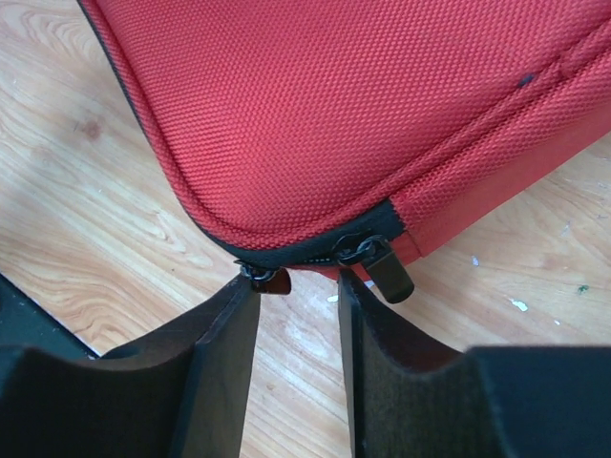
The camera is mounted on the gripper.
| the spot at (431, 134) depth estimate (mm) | 106 |
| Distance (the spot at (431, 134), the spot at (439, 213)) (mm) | 23 |
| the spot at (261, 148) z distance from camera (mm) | 118 |
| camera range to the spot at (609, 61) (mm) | 98 |
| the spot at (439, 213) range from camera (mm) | 114 |
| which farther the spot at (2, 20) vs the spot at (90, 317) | spot at (2, 20) |
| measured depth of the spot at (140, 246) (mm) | 247 |
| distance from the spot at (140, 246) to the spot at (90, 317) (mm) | 54 |
